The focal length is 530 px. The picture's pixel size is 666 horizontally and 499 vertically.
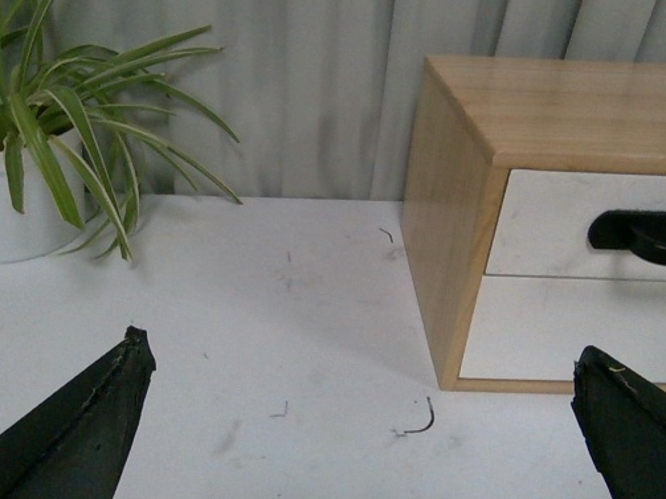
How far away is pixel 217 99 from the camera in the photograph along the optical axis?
639 millimetres

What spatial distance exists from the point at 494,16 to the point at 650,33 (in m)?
0.17

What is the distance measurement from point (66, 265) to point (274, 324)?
244 millimetres

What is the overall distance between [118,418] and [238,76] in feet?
1.95

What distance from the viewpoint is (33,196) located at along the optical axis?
0.52 m

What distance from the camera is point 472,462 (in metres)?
0.40

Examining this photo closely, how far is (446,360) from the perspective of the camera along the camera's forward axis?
0.43m

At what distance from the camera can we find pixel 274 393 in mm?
439

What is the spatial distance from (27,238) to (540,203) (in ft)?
1.65

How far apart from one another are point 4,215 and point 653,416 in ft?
1.91

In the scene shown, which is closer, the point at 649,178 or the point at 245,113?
the point at 649,178

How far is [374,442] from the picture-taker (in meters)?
0.41

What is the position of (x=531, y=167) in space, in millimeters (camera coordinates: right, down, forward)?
(124, -52, 334)

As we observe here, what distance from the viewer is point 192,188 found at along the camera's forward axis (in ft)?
2.34

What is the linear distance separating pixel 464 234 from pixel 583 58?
34.7 cm

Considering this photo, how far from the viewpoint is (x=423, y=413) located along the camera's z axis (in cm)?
43.1

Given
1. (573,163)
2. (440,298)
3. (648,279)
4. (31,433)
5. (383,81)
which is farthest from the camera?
(383,81)

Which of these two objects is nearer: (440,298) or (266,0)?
(440,298)

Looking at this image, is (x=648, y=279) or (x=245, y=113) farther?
(x=245, y=113)

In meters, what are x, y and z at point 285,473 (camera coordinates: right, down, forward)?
(-0.034, 0.158, 0.378)

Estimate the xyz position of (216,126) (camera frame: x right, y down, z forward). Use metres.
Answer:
(-0.148, -0.157, 0.661)

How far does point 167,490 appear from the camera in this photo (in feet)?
1.18

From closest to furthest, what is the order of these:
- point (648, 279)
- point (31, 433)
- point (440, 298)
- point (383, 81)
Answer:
point (31, 433) < point (648, 279) < point (440, 298) < point (383, 81)
